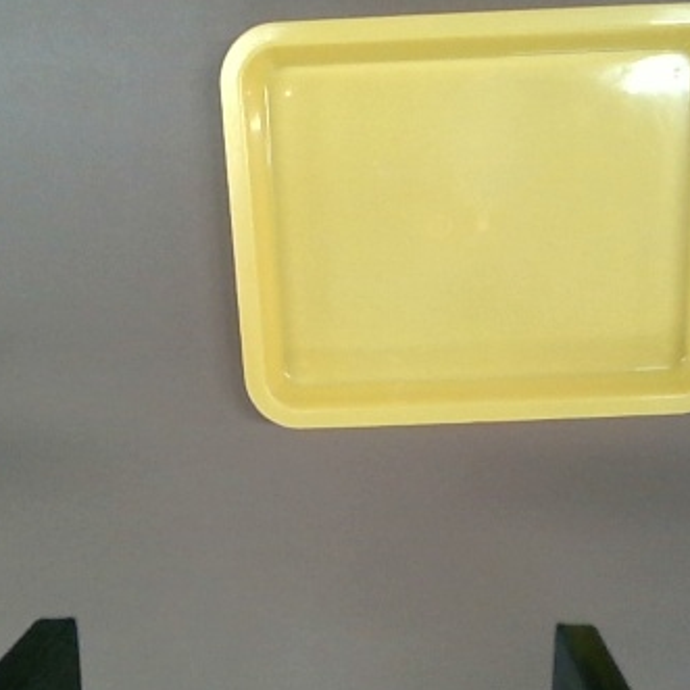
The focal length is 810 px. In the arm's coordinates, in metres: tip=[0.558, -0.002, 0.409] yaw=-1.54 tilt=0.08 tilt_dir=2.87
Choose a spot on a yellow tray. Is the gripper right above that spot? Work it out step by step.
Yellow tray: pixel (253, 217)
Spot straight below the gripper: (371, 318)
Error right in the image ≈ -0.076 m
Error up in the image ≈ 0.072 m
Image right, in the arm's axes = (cos(yaw), sin(yaw)) = (cos(-1.54), sin(-1.54)) = (0.031, -1.000)
Image up, in the arm's axes = (-sin(yaw), cos(yaw)) = (1.000, 0.031)
Move = error right * image right + error up * image up = -0.076 * (0.031, -1.000) + 0.072 * (1.000, 0.031) = (0.070, 0.078) m
Goal = tip + move = (0.558, -0.002) + (0.070, 0.078) = (0.628, 0.076) m
Distance to move = sqrt(0.070^2 + 0.078^2) = 0.105 m
Lined up (within 0.02 m)? 0.105 >= 0.02, so no
